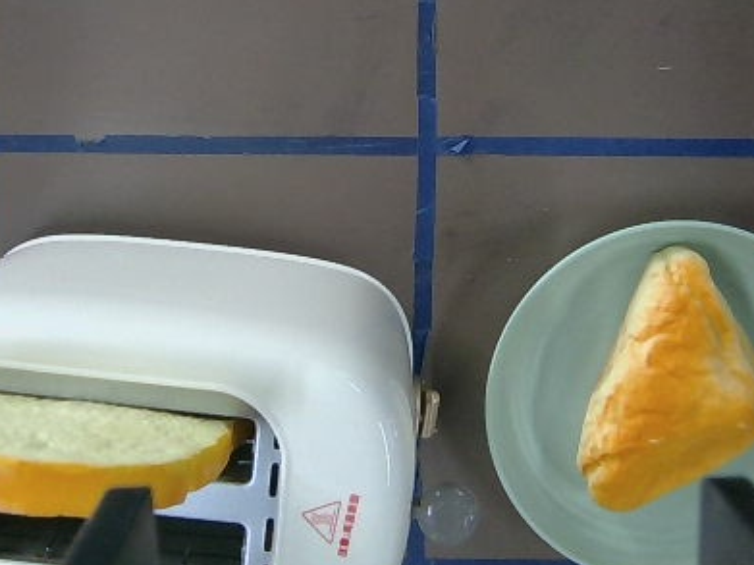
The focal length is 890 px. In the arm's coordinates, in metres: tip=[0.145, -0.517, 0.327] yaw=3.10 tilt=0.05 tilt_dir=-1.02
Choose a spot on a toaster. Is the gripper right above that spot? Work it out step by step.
Toaster: at (288, 346)
Spot straight below the gripper: (397, 255)
Offset right in the image ~ -0.044 m
Offset up in the image ~ -0.013 m
Image right, in the arm's axes = (cos(yaw), sin(yaw)) = (cos(3.10), sin(3.10)) = (-0.999, 0.042)
Image up, in the arm's axes = (-sin(yaw), cos(yaw)) = (-0.042, -0.999)
Move = offset right * image right + offset up * image up = -0.044 * (-0.999, 0.042) + (-0.013) * (-0.042, -0.999) = (0.045, 0.011) m
Target = tip + move = (0.145, -0.517) + (0.045, 0.011) = (0.190, -0.506) m
Length of the move = sqrt(0.045**2 + 0.011**2) = 0.046 m
Lined up (within 0.02 m)? 0.046 >= 0.02, so no
